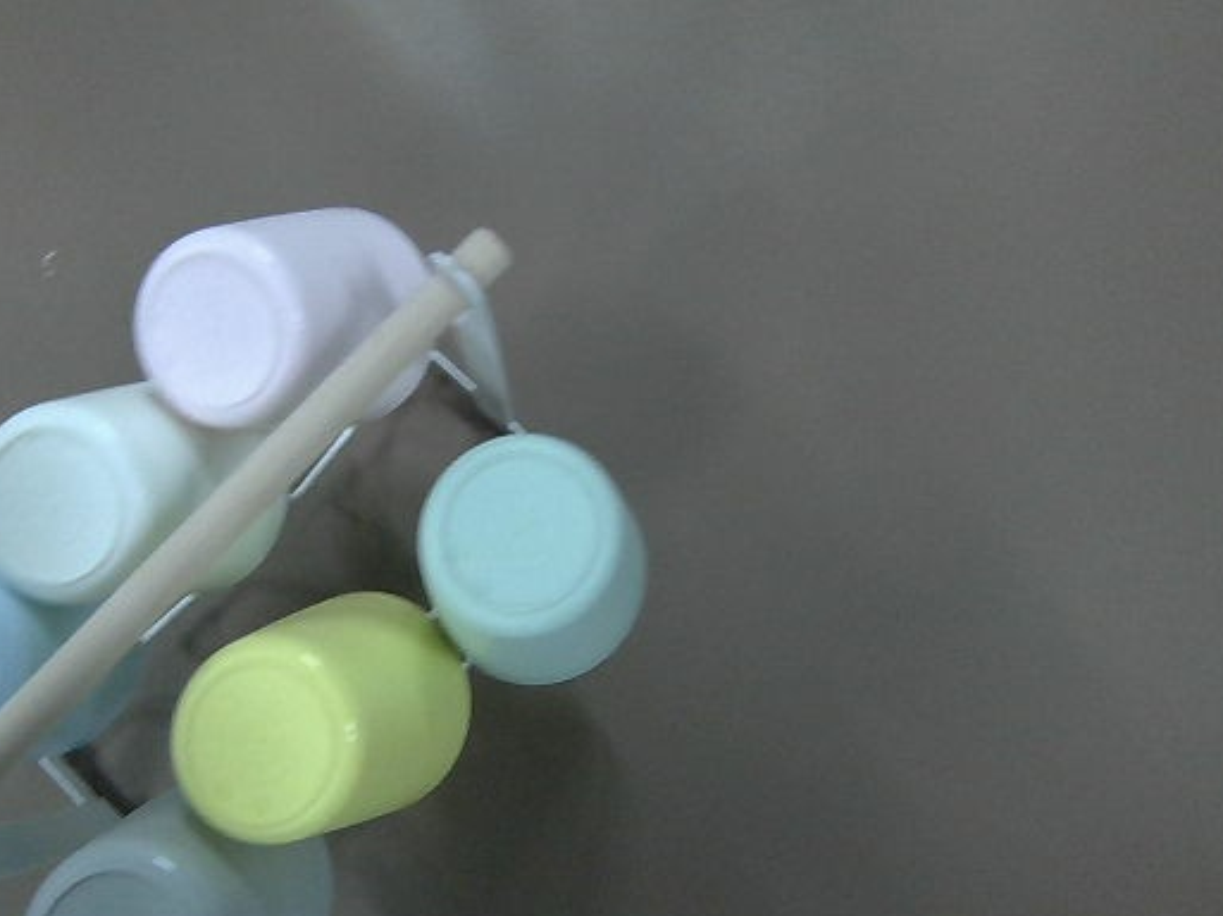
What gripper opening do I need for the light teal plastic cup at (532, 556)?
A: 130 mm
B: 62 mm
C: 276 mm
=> B: 62 mm
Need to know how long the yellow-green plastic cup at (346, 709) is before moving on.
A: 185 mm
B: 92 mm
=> B: 92 mm
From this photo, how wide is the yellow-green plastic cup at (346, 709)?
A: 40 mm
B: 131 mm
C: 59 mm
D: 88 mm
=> C: 59 mm
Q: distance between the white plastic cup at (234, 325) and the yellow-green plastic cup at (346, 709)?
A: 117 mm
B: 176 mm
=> A: 117 mm
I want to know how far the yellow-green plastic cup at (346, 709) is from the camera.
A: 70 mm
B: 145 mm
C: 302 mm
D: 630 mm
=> C: 302 mm
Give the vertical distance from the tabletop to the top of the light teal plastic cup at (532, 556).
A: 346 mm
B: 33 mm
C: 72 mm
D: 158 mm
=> D: 158 mm
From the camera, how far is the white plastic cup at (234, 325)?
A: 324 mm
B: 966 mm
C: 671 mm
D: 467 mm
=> A: 324 mm
